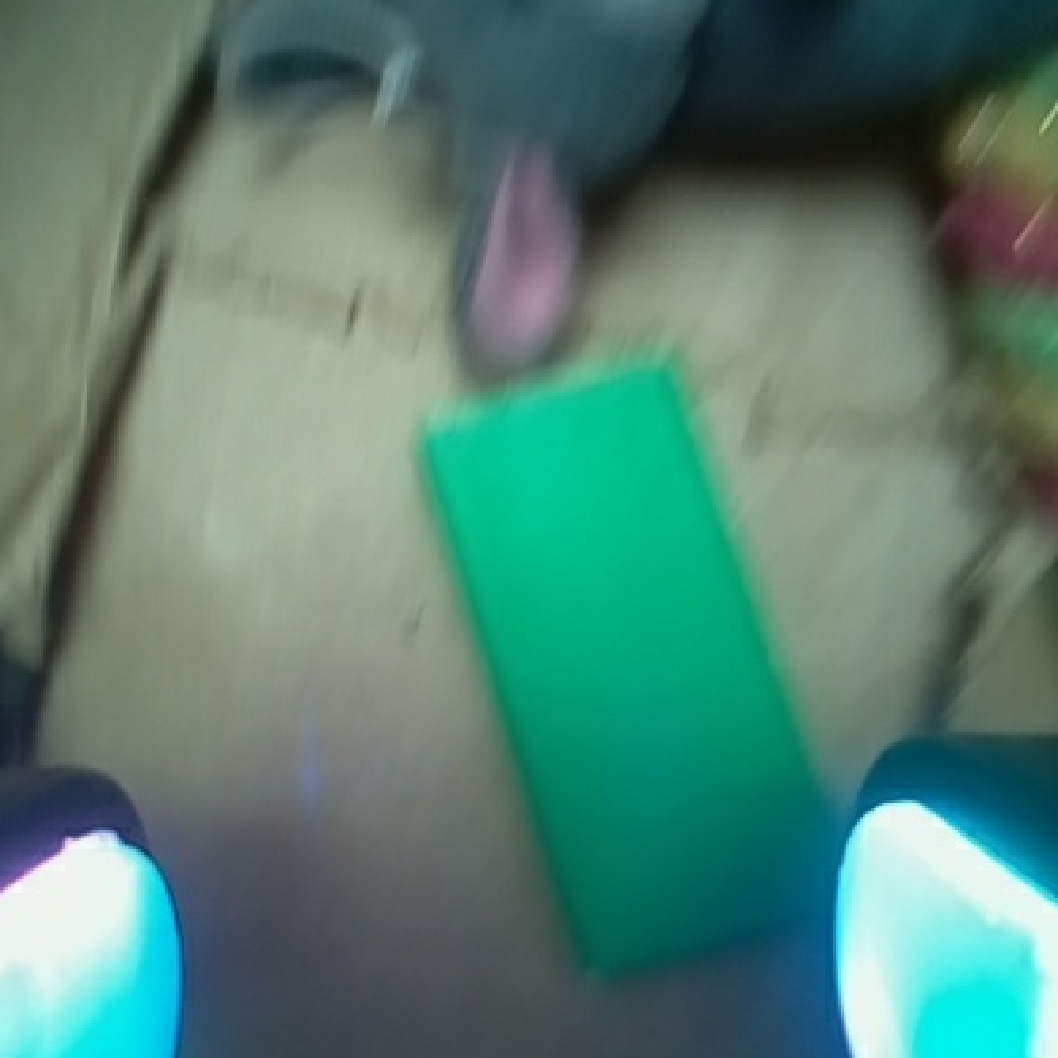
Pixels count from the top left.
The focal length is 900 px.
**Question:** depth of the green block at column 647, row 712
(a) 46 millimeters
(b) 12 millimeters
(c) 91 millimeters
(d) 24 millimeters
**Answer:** c

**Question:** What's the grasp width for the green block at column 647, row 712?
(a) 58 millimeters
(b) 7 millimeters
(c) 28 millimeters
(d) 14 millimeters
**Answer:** c

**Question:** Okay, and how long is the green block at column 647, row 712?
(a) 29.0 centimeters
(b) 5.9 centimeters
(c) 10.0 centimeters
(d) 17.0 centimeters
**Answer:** b

